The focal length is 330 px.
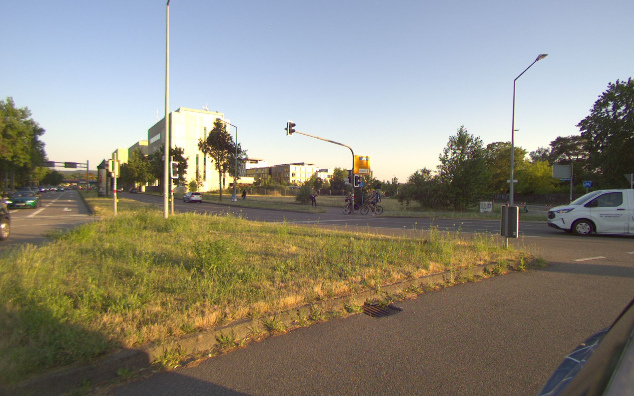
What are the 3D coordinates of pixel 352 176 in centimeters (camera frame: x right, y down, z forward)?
(321, -136, 2638)

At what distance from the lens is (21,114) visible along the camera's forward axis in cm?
4753

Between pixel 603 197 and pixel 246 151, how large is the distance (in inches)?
1487

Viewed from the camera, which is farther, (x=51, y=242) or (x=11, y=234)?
(x=11, y=234)

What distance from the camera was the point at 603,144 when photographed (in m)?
53.5

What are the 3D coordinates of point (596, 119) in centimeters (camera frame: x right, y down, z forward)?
(4766, -1214, 5505)

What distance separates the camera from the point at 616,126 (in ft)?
159

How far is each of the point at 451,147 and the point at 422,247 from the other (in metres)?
26.6

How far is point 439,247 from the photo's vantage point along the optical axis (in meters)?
7.71

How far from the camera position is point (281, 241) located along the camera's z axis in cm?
857

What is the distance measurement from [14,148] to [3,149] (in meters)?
2.69

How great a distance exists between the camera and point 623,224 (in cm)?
1287

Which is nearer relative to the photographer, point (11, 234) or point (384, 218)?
point (11, 234)

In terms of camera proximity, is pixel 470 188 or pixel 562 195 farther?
pixel 562 195

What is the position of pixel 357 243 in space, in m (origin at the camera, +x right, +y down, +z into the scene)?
(1.08, 1.14, 7.85)

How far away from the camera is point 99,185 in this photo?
45.4 metres

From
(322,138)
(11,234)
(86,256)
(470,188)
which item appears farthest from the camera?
(470,188)

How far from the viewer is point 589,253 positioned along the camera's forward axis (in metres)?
8.57

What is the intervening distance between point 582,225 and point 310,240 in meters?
12.1

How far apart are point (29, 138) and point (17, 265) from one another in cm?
5409

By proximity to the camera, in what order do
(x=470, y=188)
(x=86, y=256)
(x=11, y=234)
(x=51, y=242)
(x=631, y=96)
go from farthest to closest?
(x=631, y=96) → (x=470, y=188) → (x=11, y=234) → (x=51, y=242) → (x=86, y=256)

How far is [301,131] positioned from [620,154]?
2116 inches

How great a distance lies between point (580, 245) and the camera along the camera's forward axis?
10.1 metres
